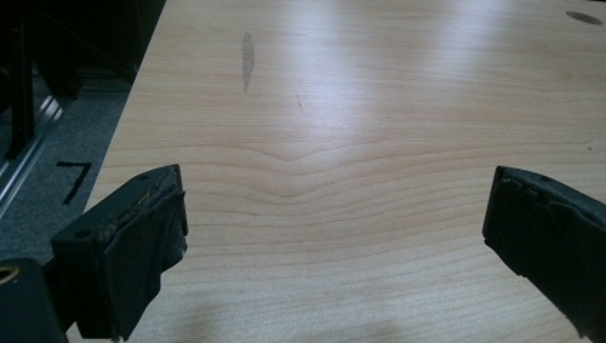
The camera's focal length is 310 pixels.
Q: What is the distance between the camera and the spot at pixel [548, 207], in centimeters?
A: 6.9 cm
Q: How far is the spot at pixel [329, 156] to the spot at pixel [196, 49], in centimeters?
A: 14.8 cm
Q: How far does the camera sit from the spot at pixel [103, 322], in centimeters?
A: 6.2 cm
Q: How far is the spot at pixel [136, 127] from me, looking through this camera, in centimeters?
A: 17.4 cm
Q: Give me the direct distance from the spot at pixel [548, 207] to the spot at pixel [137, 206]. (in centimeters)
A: 9.2 cm
